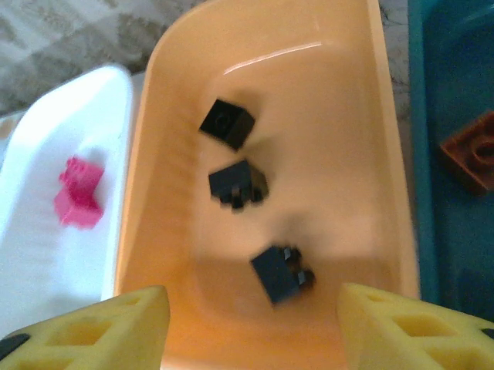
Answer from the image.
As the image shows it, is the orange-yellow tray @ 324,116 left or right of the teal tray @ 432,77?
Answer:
left
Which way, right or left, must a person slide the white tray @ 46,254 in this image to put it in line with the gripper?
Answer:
right
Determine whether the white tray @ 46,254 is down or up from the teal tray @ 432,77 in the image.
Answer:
down
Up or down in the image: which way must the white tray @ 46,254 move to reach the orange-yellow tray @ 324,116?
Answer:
up
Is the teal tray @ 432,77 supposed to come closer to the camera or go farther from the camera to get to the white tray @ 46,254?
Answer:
farther
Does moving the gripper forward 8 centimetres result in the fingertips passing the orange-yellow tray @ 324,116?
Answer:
no
